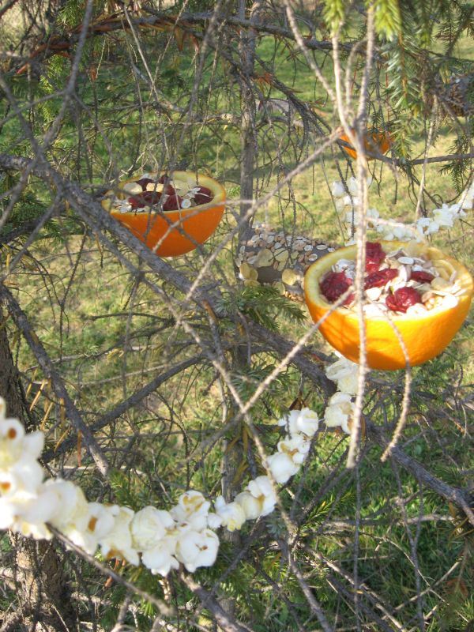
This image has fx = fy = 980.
Can you see whether the orange citrus fruit half at [173, 222] or the white popcorn at [69, 506] is farther from the camera?
=> The orange citrus fruit half is the more distant one.
Please work out how wide the orange citrus fruit half at [173, 222] is.
=> 70 mm, roughly.
